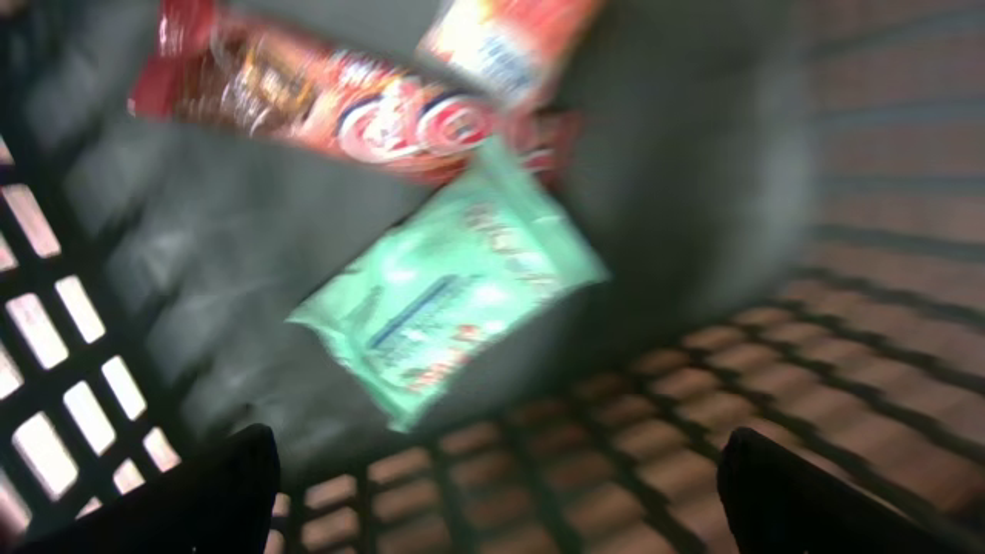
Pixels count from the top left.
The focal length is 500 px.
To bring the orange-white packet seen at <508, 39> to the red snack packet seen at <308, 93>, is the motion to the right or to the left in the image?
left
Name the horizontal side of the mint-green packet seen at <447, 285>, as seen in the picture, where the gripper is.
right
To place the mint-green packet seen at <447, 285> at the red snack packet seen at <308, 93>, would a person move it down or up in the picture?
up
